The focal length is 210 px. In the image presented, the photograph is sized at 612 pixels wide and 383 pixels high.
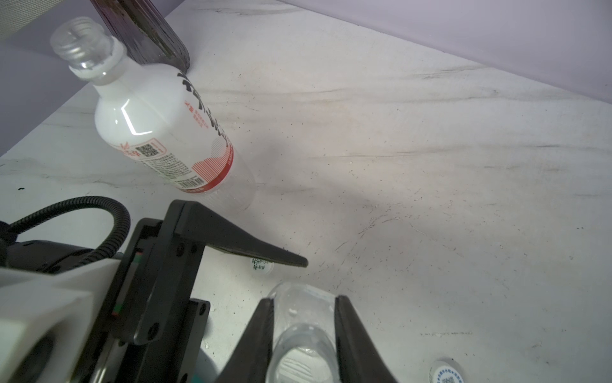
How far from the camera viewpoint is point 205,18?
19.88 inches

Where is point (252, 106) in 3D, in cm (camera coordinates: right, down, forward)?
(-9.0, -13.6, 38.8)

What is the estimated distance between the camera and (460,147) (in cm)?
31.8

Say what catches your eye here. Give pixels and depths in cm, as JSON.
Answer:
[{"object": "white bottle", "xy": [159, 122], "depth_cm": 14.8}]

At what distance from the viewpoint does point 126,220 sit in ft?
0.341

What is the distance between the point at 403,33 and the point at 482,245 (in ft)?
1.289

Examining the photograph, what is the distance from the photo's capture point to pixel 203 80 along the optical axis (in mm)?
426

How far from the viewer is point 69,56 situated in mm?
118

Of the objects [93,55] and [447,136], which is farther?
[447,136]

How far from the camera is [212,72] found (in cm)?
43.2

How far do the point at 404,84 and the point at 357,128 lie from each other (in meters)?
0.119

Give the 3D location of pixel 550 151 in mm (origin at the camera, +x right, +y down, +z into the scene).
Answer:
(349, -47, 302)

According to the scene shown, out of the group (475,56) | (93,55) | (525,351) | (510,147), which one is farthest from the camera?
(475,56)

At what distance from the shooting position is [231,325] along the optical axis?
0.853 feet

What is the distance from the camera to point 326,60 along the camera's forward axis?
16.24 inches

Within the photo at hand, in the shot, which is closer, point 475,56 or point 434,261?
point 434,261

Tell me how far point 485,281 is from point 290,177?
272 mm

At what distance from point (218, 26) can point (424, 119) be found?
47.6 cm
